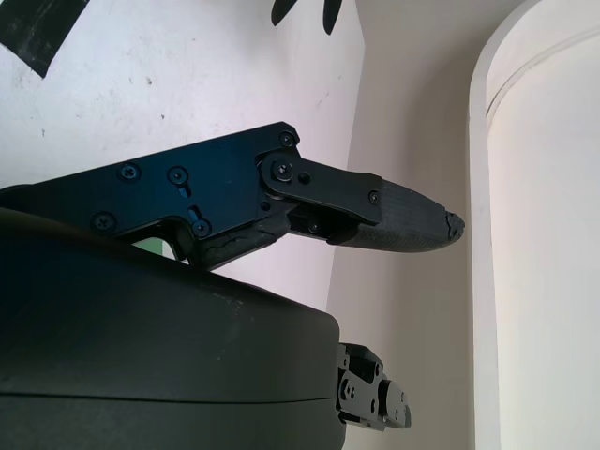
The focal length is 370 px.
[INFO] the spot at (64, 162) depth beyond the spot at (63, 201): 14 cm
[INFO] more distant: the spot at (504, 217) or the spot at (26, 146): the spot at (504, 217)
[INFO] depth to the spot at (60, 152): 21 cm
[INFO] camera depth of the spot at (126, 180): 8 cm
[INFO] the spot at (156, 160) depth from viewpoint: 8 cm
[INFO] straight-line distance the spot at (26, 146) to the spot at (156, 160): 16 cm
